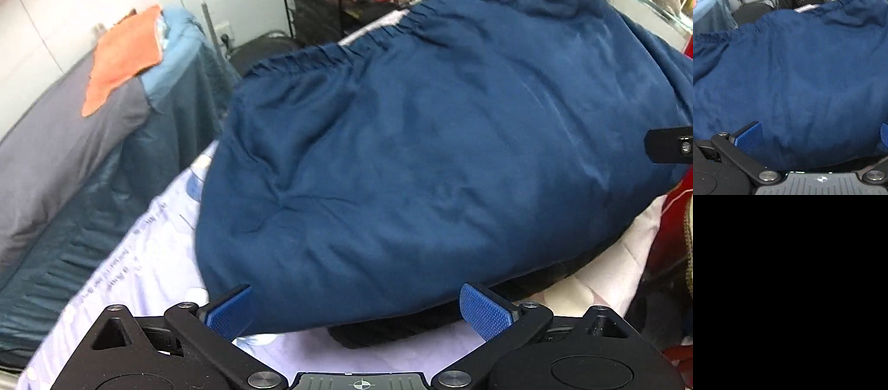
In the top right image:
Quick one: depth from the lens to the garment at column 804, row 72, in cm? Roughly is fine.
around 24cm
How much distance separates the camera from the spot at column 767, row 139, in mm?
around 212mm
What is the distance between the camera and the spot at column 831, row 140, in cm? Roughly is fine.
around 20cm
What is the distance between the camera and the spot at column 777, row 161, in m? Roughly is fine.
around 0.22m
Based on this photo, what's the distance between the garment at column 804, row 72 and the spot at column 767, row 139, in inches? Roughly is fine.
around 4in
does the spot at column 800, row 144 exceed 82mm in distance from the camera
yes
